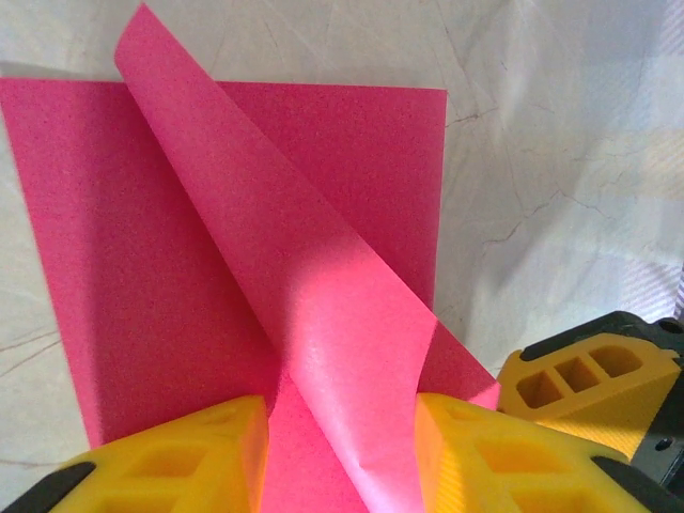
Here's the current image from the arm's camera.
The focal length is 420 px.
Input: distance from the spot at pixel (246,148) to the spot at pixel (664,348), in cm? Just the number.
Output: 12.8
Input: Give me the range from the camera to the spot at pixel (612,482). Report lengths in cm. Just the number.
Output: 5.7
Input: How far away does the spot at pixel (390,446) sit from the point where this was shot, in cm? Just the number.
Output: 9.2
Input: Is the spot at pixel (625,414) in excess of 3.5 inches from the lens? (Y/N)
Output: Y
